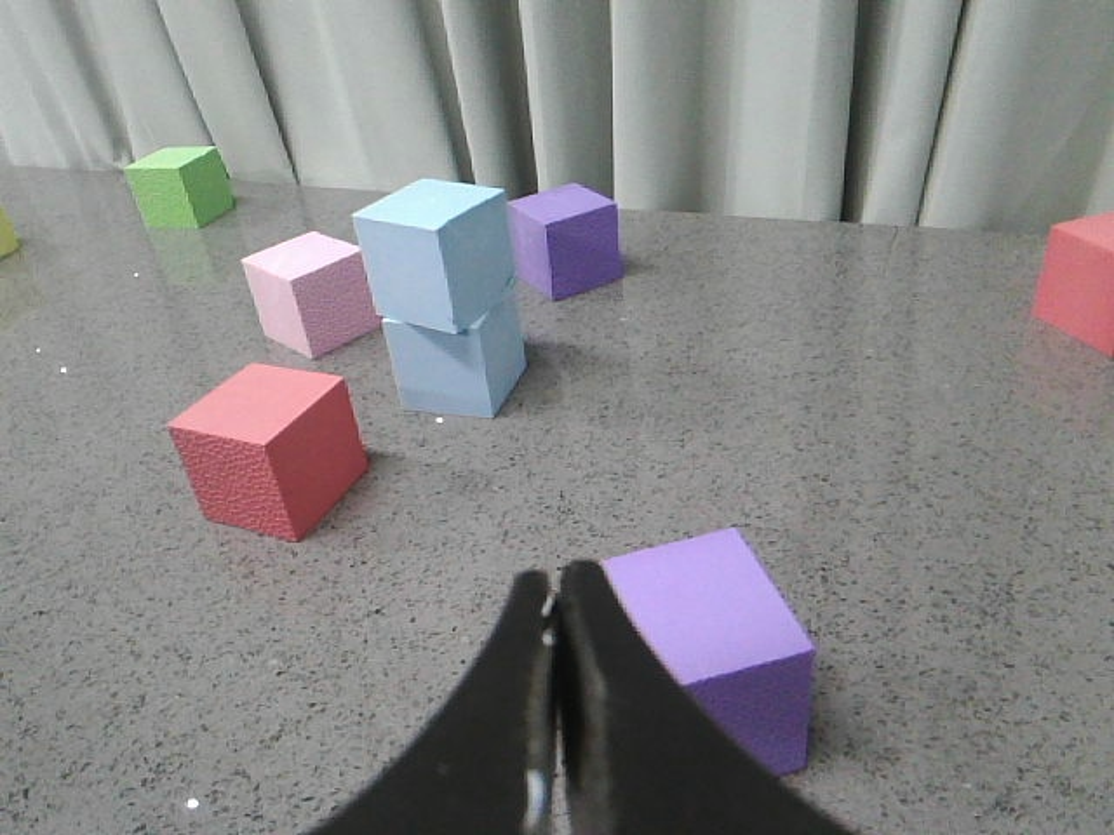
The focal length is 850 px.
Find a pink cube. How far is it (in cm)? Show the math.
Pixel: (307, 282)
Endpoints: (294, 239), (331, 350)
Apparent size = sqrt((331 - 294)^2 + (350 - 239)^2) = 117 px
Real size: about 8.3 cm
Distance = focal length * real size / apparent size = 850 * 8.3 / 117 = 60.3 cm
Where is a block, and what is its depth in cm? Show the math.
Pixel: (268, 444)
Endpoints: (191, 486), (354, 419)
Apparent size = sqrt((354 - 191)^2 + (486 - 419)^2) = 176 px
Real size: about 8.5 cm
Distance = focal length * real size / apparent size = 850 * 8.5 / 176 = 41.1 cm
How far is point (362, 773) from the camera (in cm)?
31.4
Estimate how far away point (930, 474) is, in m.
0.423
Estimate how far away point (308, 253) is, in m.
0.586
